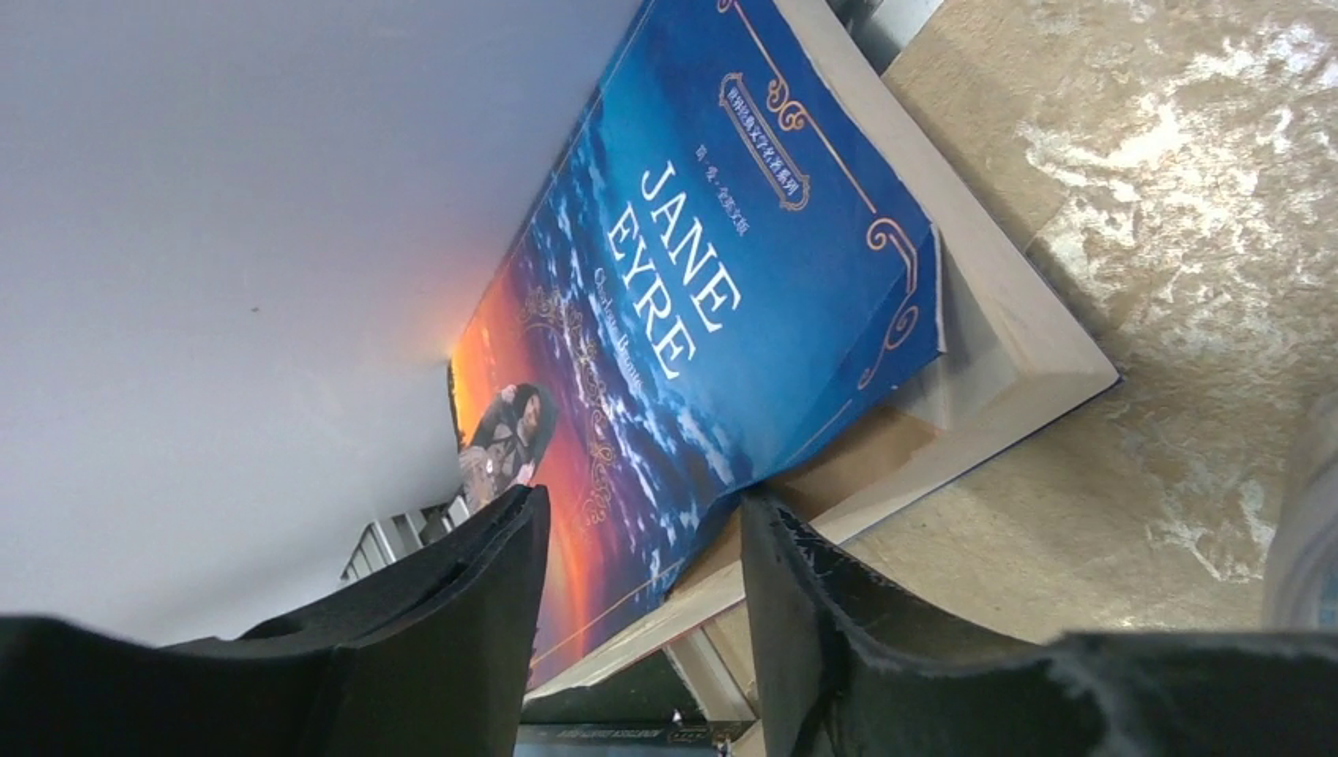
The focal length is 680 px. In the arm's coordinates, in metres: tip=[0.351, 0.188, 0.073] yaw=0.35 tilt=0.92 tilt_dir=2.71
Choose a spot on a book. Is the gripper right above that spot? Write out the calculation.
Book: at (709, 314)
Going straight down, the gripper lands at: (679, 485)
Error right in the picture ~ 0.002 m
Error up in the picture ~ 0.040 m
Picture right, in the arm's axes = (cos(yaw), sin(yaw)) = (cos(0.35), sin(0.35)) = (0.939, 0.343)
Picture up, in the arm's axes = (-sin(yaw), cos(yaw)) = (-0.343, 0.939)
Move = error right * picture right + error up * picture up = 0.002 * (0.939, 0.343) + 0.040 * (-0.343, 0.939) = (-0.012, 0.038) m
Goal = tip + move = (0.351, 0.188) + (-0.012, 0.038) = (0.339, 0.226) m
Length of the move = sqrt((-0.012)**2 + 0.038**2) = 0.040 m
Lined up (within 0.02 m)? 0.040 >= 0.02, so no
